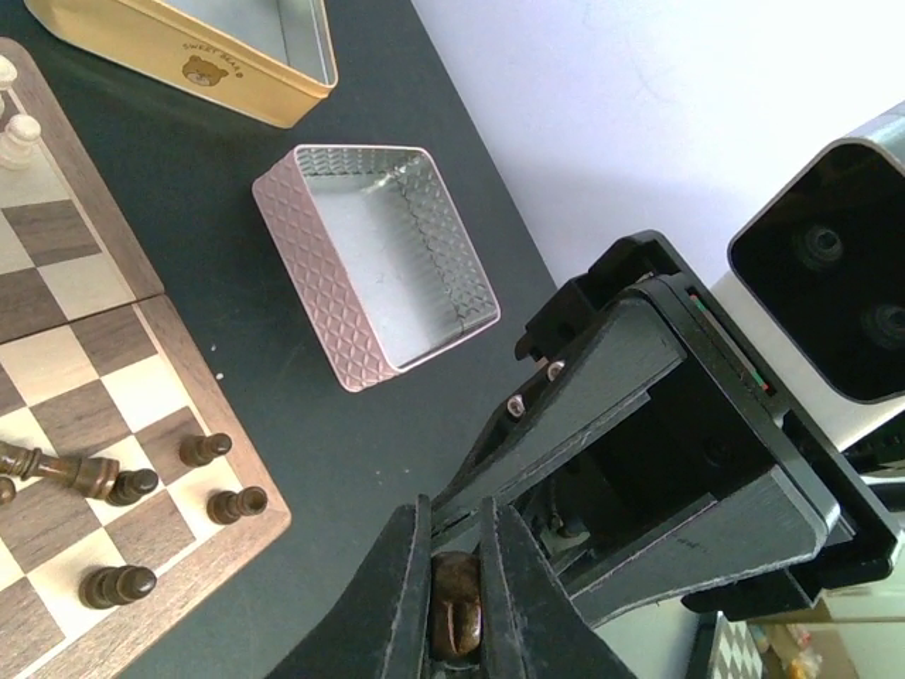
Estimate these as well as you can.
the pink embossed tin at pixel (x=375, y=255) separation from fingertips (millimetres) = 404
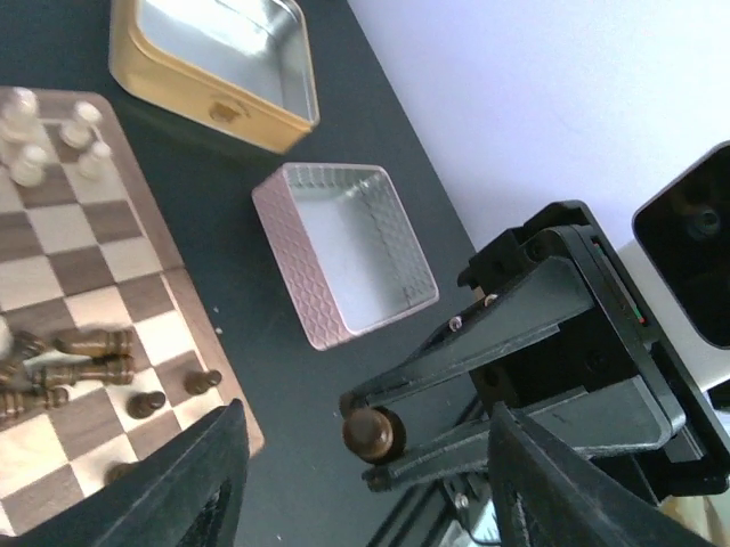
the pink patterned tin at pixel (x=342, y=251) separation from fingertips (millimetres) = 420
